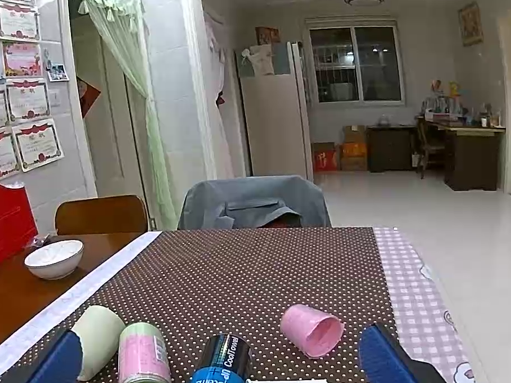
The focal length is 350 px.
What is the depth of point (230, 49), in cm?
350.3
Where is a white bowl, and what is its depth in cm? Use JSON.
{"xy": [64, 262], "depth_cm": 79.5}
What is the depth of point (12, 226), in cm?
103.8
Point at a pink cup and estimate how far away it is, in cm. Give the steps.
Position in the image: (311, 329)
Edges: (302, 351), (319, 310)
Apparent size = √((319 − 302)² + (351 − 310)²) = 44 px
Physical size ≈ 6.0 cm
Depth = focal length × physical size / apparent size = 350 × 6.0 / 44 = 47.7 cm
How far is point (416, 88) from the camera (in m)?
4.204
